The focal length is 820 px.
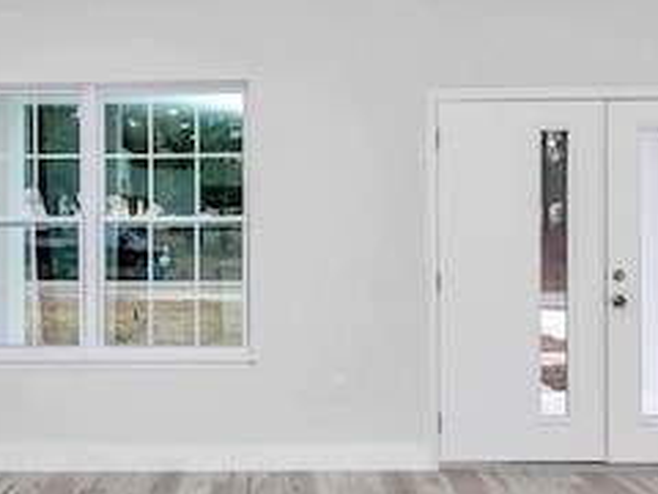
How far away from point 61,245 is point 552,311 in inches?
106

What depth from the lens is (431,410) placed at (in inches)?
176

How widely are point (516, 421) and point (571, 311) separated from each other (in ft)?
2.14

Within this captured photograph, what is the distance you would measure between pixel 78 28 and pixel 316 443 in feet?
8.49

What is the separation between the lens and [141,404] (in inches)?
173

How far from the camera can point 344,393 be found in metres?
4.44

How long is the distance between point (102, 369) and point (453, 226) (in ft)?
6.73

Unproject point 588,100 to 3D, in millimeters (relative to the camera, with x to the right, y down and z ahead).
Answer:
(1362, -787, 4468)

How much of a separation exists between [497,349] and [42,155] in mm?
2719

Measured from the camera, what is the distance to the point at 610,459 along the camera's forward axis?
4.49 metres

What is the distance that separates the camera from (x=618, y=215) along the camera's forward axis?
4460 mm

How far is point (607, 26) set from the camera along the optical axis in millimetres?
4475

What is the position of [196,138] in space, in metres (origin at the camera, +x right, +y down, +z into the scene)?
(-0.75, -0.61, 4.49)

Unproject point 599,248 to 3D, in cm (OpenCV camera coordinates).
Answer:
(141, 0, 446)

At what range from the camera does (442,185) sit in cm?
443

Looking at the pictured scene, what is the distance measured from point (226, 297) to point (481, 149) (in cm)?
160

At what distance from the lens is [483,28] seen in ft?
14.6

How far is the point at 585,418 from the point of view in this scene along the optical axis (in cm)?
448
